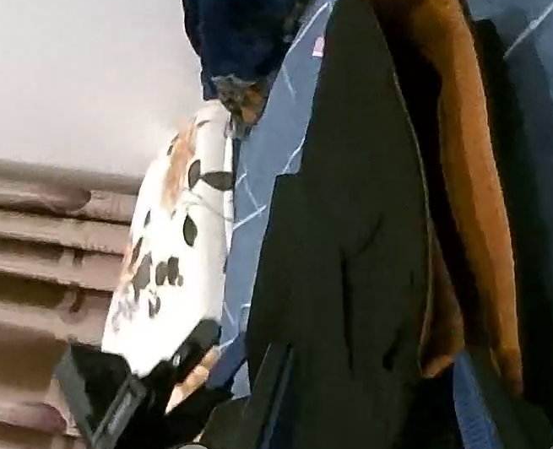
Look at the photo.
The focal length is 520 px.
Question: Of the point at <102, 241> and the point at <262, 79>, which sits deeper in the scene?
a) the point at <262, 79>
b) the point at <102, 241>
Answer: b

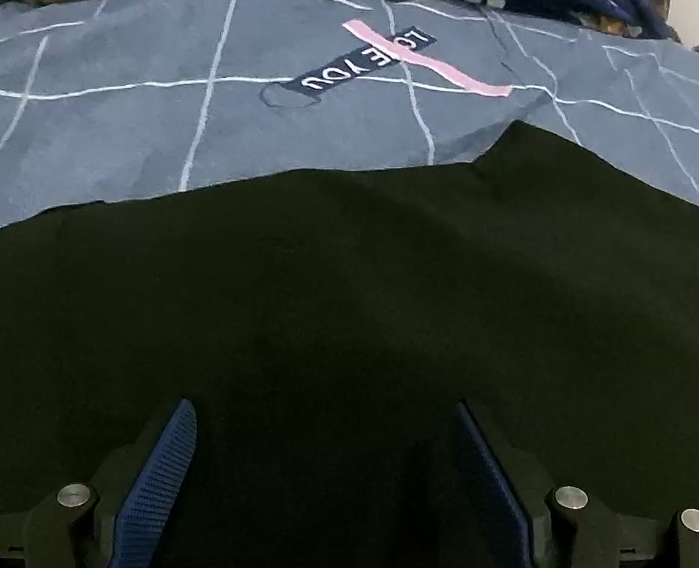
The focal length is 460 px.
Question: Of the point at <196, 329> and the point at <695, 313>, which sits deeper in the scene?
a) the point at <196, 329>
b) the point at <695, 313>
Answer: b

